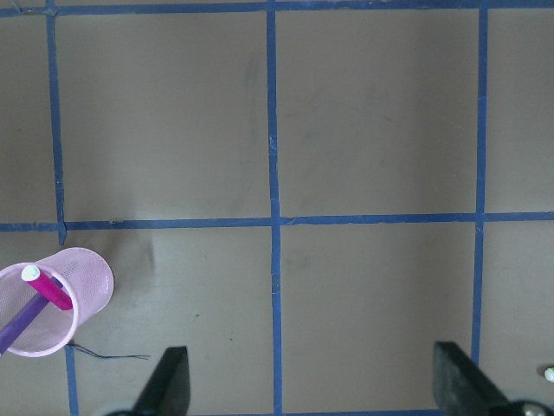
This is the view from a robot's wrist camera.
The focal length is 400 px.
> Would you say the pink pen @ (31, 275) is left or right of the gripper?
Left
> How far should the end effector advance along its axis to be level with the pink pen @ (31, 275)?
About 195 mm
